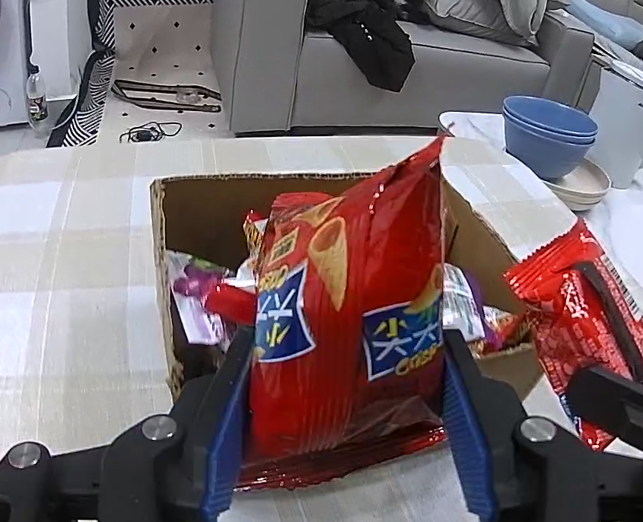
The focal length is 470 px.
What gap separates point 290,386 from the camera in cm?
10.1

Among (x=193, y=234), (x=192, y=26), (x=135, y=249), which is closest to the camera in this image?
(x=193, y=234)

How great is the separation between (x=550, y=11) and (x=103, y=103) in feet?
8.379

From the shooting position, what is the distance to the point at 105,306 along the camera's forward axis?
44.3 cm

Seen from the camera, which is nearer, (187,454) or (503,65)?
(187,454)

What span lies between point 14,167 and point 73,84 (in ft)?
5.563

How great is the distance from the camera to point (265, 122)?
2007 millimetres

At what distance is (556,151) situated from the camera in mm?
889

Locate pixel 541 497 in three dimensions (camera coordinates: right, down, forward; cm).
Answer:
(3.3, 3.8, 6.1)

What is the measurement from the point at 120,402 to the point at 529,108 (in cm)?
103.9

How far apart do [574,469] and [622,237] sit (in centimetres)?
106.5

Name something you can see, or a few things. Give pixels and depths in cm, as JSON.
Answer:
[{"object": "cardboard box", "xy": [211, 212], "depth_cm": 39.9}, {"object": "checked counter", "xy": [20, 319], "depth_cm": 40.8}, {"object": "red crisp bag", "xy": [346, 304], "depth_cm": 10.1}]

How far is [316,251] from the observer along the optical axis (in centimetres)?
10.5

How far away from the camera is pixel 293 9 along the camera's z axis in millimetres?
1693

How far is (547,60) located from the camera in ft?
7.449

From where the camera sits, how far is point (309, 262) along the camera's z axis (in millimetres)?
105

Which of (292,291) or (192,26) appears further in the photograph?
(192,26)

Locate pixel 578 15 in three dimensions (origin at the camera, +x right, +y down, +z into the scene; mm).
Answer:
(1687, -1607, 2486)
